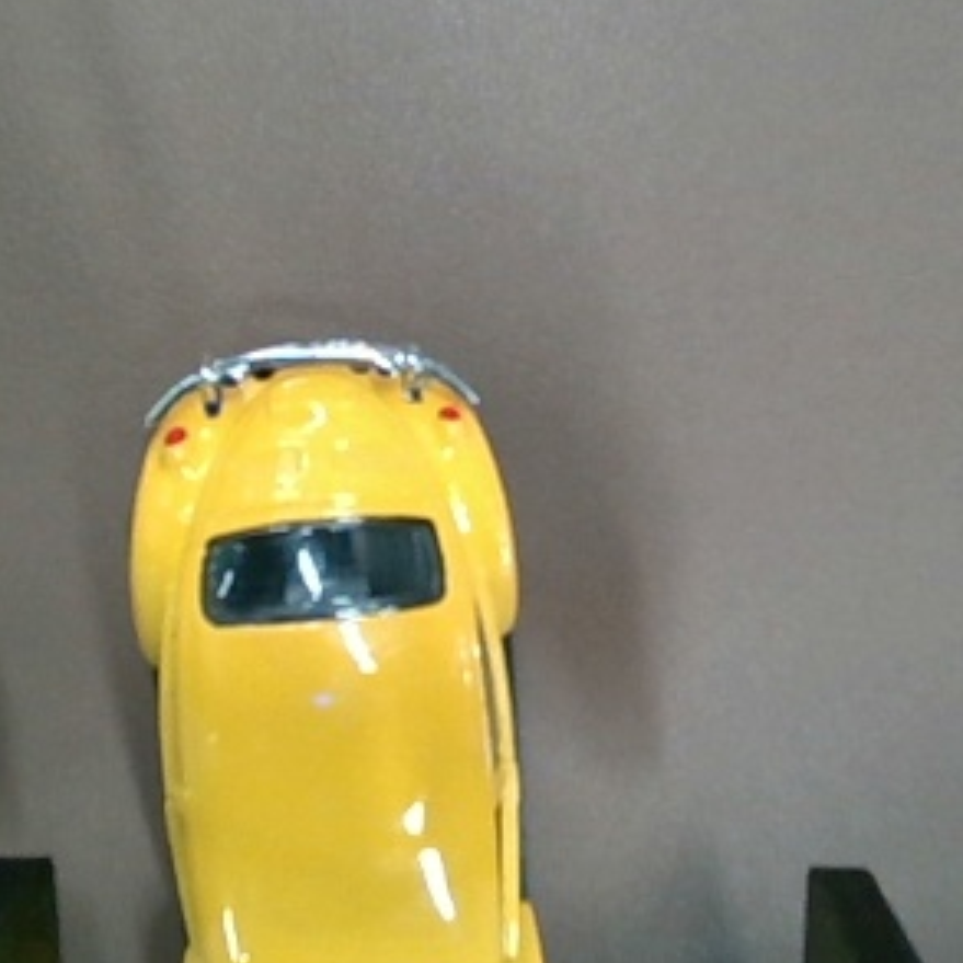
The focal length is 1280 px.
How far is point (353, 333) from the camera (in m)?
0.169
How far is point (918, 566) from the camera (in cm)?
18.5
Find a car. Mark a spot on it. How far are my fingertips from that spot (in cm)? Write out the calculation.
Where the fingertips would meet: pixel (443, 895), depth ~ 16.4 cm
Car: pixel (327, 573), depth ~ 14.3 cm
Forward = object depth - fingertip depth = 14.3 - 16.4 = -2.1 cm
Right of the fingertips ~ -1.2 cm
Down from the fingertips ~ -4.4 cm
Distance = sqrt(forward**2 + right**2 + down**2) = sqrt((-2.1)**2 + (-1.2)**2 + (-4.4)**2) = 5.0 cm
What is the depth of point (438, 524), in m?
0.149
